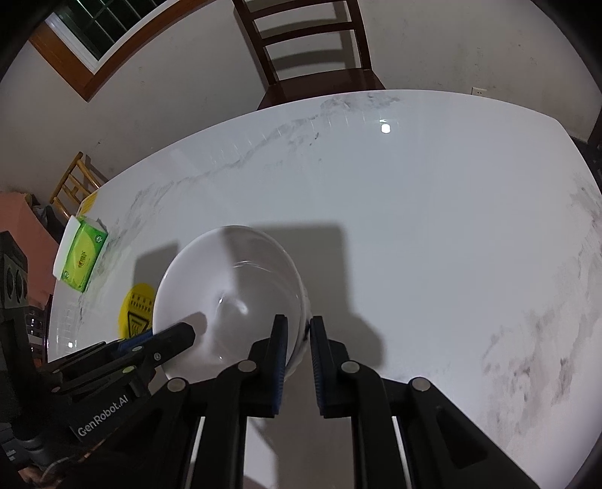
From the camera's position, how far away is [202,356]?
0.15m

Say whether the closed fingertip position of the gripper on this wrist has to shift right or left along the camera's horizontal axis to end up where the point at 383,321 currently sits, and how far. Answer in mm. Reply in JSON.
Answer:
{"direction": "right", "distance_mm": 62}

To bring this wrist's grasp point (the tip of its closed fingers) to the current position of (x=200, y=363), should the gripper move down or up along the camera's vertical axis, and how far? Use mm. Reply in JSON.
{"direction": "down", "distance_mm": 41}

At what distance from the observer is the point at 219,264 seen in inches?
6.59

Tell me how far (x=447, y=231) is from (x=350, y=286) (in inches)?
3.80

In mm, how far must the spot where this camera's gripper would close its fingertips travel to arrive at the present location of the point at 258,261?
58

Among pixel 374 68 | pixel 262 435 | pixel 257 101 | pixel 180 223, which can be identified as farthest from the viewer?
pixel 257 101

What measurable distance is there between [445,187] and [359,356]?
167 mm

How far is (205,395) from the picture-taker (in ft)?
0.22

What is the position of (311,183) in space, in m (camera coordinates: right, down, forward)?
(0.014, -0.076, 0.220)

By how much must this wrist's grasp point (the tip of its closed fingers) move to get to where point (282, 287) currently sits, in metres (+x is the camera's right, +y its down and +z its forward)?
(-0.012, -0.017, 0.033)

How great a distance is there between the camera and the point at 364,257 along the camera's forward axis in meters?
0.18

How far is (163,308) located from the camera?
14.5cm

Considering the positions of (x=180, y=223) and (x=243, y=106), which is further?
(x=243, y=106)

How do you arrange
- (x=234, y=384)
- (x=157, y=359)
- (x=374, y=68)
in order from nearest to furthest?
(x=234, y=384) < (x=157, y=359) < (x=374, y=68)

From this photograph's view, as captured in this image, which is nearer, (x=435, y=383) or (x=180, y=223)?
(x=435, y=383)

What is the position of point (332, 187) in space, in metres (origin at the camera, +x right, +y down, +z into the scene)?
(0.033, -0.069, 0.211)

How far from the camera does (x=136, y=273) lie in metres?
0.26

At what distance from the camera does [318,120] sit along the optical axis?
0.25 metres

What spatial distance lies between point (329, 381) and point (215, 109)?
1.05 meters

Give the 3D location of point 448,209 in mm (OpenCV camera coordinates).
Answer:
(133, -45, 168)

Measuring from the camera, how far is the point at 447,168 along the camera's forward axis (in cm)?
18.1

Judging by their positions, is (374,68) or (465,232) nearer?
(465,232)

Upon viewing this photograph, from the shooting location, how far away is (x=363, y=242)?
0.601 ft

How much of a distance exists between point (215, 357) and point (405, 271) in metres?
0.16

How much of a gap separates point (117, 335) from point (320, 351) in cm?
30.8

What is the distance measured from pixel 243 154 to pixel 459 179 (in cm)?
25.2
